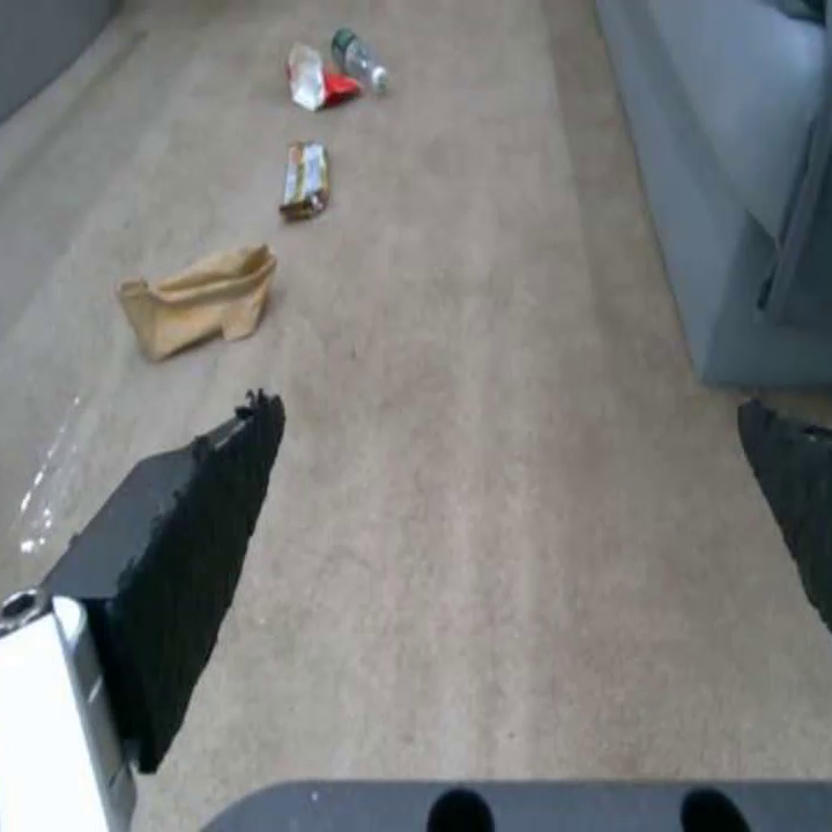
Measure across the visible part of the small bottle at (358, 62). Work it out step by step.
Real span: about 14.4 cm
Endpoints: (334, 37), (386, 90)
Span in the image = sqrt((386 - 334)^2 + (90 - 37)^2) = 74 px
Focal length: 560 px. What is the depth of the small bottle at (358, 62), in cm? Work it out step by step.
Distance from the camera = focal length * real span / span in the image = 560 * 14.4 / 74 = 109.0 cm
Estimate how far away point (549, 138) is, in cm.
98.3
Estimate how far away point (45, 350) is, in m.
0.724
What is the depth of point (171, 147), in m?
1.020
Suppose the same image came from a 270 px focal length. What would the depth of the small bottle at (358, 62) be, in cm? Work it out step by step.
Distance from the camera = focal length * real span / span in the image = 270 * 14.4 / 74 = 52.5 cm
